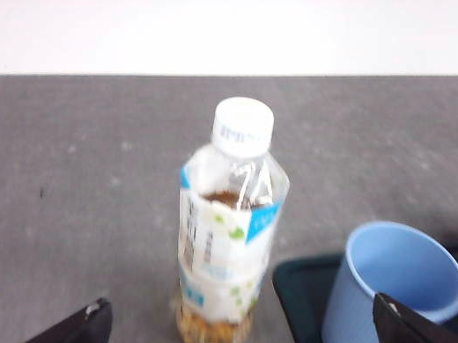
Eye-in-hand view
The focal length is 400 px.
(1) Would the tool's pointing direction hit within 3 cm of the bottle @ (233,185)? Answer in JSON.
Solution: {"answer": true}
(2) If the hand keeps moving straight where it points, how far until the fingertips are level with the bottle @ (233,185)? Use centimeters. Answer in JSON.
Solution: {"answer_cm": 9.5}
